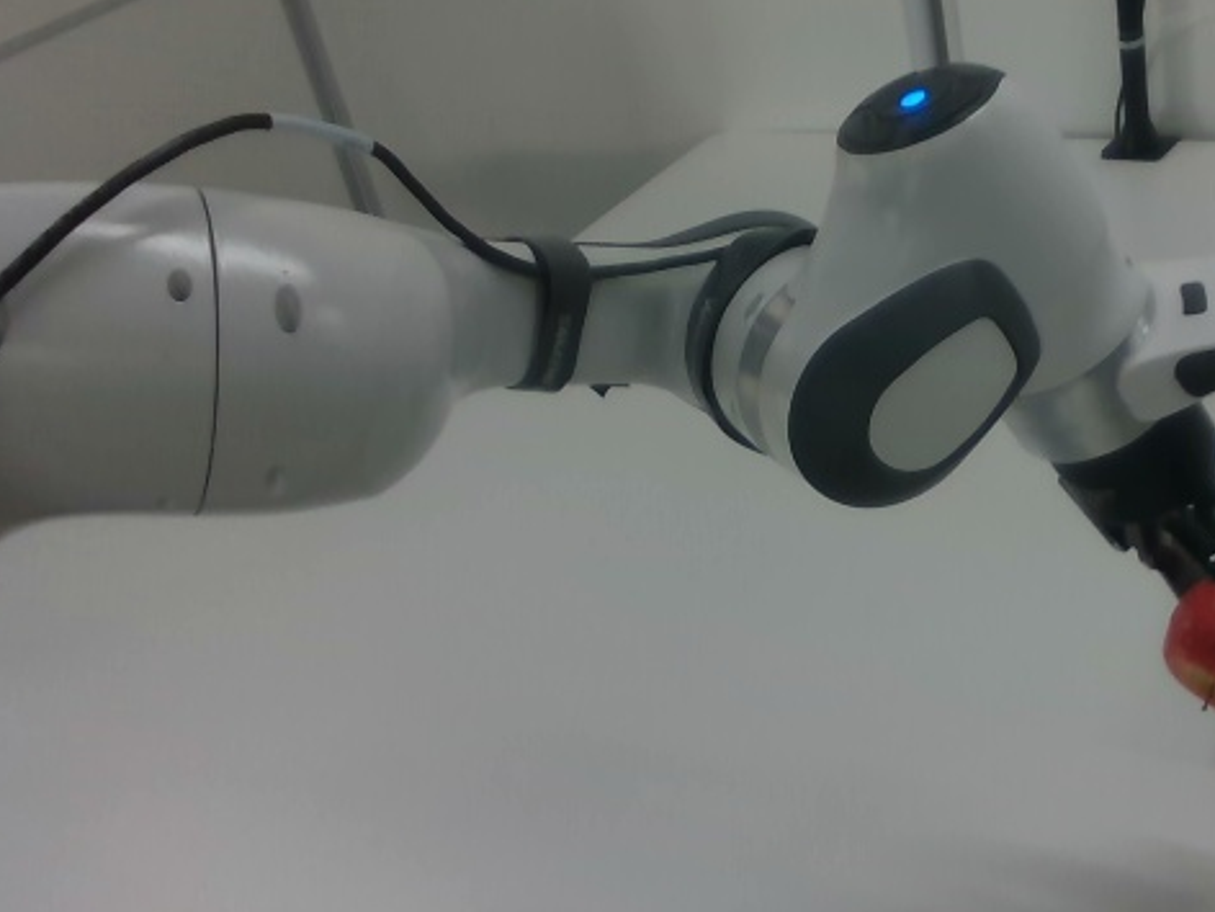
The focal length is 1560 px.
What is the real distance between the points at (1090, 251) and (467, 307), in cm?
25.0
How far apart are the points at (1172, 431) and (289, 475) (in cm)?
38.5
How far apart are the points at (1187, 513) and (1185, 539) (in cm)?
2.2
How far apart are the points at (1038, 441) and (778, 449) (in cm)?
13.4
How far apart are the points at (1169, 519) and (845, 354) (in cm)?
23.1
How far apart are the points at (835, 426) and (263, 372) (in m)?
0.216
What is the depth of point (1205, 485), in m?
0.722
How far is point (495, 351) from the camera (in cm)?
63.9
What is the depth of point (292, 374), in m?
0.489
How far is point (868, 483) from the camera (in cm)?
62.1
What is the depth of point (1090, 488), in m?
0.720
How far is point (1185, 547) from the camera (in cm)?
75.0
